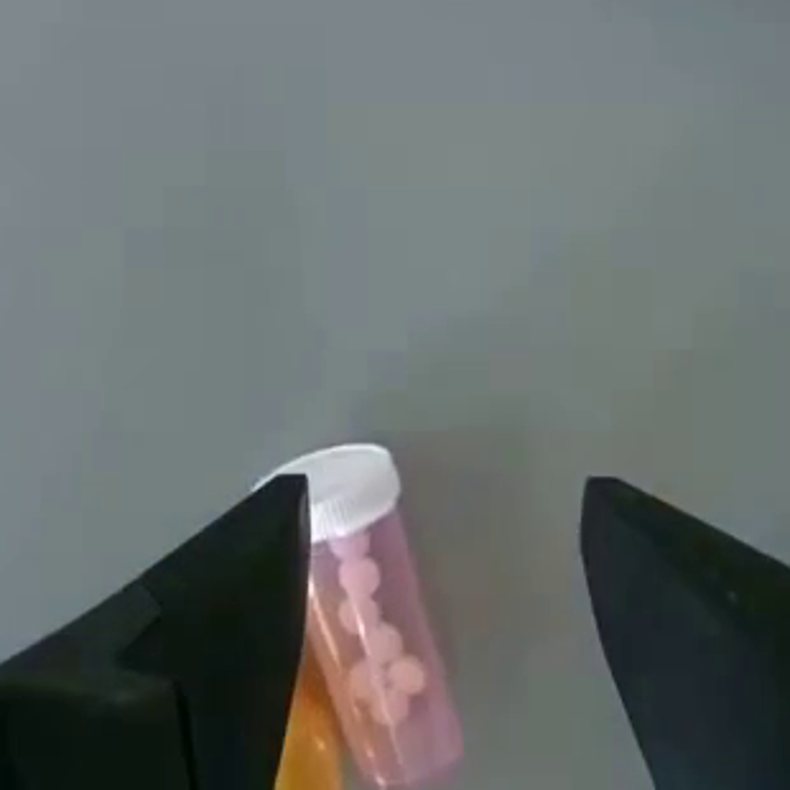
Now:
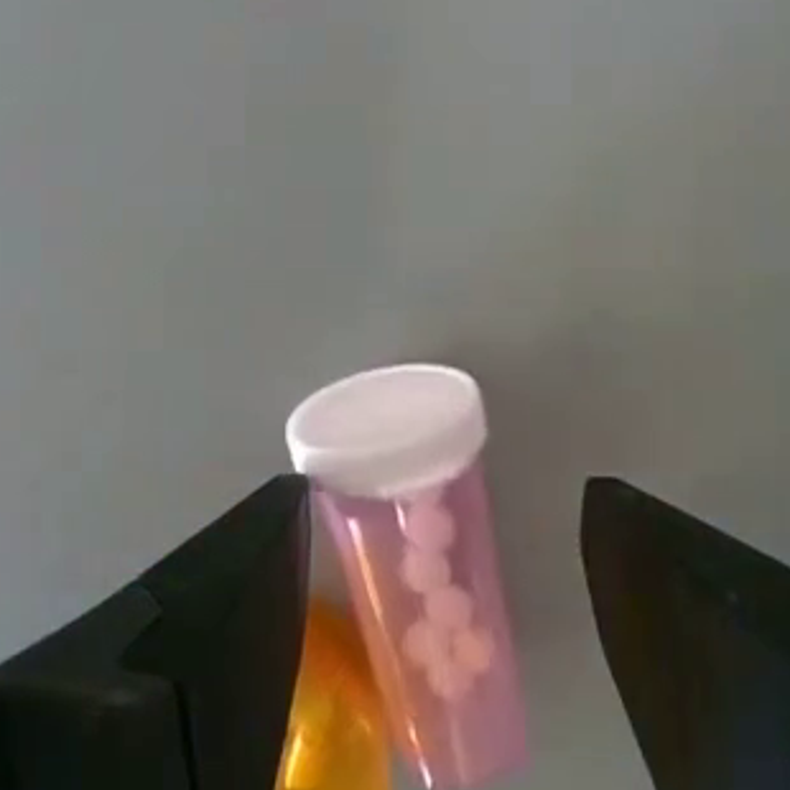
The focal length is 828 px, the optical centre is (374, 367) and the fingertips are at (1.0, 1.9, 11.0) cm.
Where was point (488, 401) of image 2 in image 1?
[401, 468]
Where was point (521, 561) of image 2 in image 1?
[442, 604]
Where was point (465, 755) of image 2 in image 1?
[409, 766]
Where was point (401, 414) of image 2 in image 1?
[332, 480]
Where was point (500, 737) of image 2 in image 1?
[441, 748]
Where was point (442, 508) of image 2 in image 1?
[368, 558]
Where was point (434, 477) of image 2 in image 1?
[362, 525]
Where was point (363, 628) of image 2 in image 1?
[319, 661]
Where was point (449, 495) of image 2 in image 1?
[373, 547]
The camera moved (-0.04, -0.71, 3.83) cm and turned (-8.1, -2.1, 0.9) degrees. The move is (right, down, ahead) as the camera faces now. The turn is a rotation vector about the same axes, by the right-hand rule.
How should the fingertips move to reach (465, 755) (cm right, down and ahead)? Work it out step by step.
Same point in image 1: (409, 766)
Lens distortion: small
Without the rotation = (409, 766) rotated by (8.1, 2.1, -0.9) degrees = (442, 630)
Shift in y = 630 − 755 = -125 px
Pixels from centre = 630 − 367 = 263 px
Depth = (focal length × move down − pixels from centre × move ahead) / shift = (828 × (-0.71) − 263 × 3.83) / (-125) = (-587.88 − 1007.29) / (-125) = -1595.17 / (-125) = 12.8 cm
Right of the camera = (x − centre x) × depth / focal length = (465 − 374) × 12.8 / 828 = 1.4 cm
Down from the camera = (y − centre y) × depth / focal length = (755 − 367) × 12.8 / 828 = 6.0 cm
From the fingertips = (right, down, depth) − fingertips = (1.4, 6.0, 12.8) − (1.0, 1.9, 11.0) = (0.4, 4.1, 1.8) cm
If I closed now, would that point be between the fingertips? no
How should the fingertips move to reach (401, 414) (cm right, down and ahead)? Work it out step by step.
Same point in image 1: (332, 480)
Lens distortion: small
Without the rotation = (332, 480) rotated by (8.1, 2.1, -0.9) degrees = (364, 363)
Shift in y = 363 − 414 = -51 px
Pixels from centre = 363 − 367 = -4 px
Depth = (focal length × move down − pixels from centre × move ahead) / shift = (828 × (-0.71) − (-4) × 3.83) / (-51) = (-587.88 − (-15.32)) / (-51) = -572.56 / (-51) = 11.2 cm
Right of the camera = (x − centre x) × depth / focal length = (401 − 374) × 11.2 / 828 = 0.4 cm
Down from the camera = (y − centre y) × depth / focal length = (414 − 367) × 11.2 / 828 = 0.6 cm
From the fingertips = (right, down, depth) − fingertips = (0.4, 0.6, 11.2) − (1.0, 1.9, 11.0) = (-0.6, -1.3, 0.2) cm
If I closed now, would that point be between the fingertips? maybe
